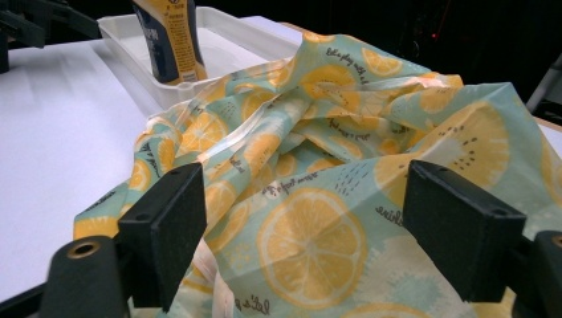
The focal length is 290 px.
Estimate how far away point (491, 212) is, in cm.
6.0
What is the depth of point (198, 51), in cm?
31.1
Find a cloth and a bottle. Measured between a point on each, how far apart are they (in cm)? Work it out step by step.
Cloth: pixel (305, 130), depth ≈ 24.6 cm
Bottle: pixel (166, 16), depth ≈ 27.0 cm
Gap in the image plane ≈ 17.0 cm
Depth gap = 27.0 - 24.6 = 2.4 cm
Total distance = sqrt(gap in the image plane^2 + depth gap^2) = sqrt(17.0^2 + 2.4^2) = 17.2 cm
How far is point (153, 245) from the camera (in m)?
0.06
